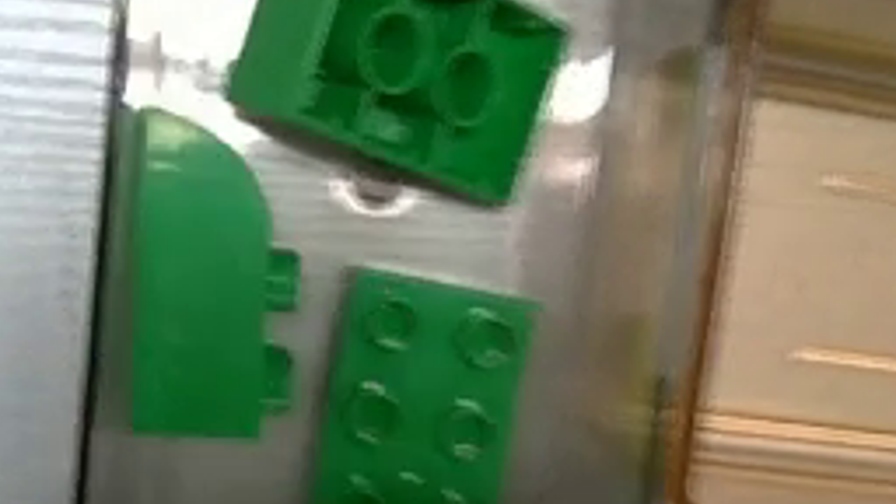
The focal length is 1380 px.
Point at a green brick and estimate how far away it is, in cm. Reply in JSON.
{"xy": [418, 404], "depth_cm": 23.1}
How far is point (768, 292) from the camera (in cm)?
25.4
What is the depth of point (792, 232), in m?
0.253
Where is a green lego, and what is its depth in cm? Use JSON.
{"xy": [386, 47], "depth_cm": 21.1}
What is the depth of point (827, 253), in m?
0.255
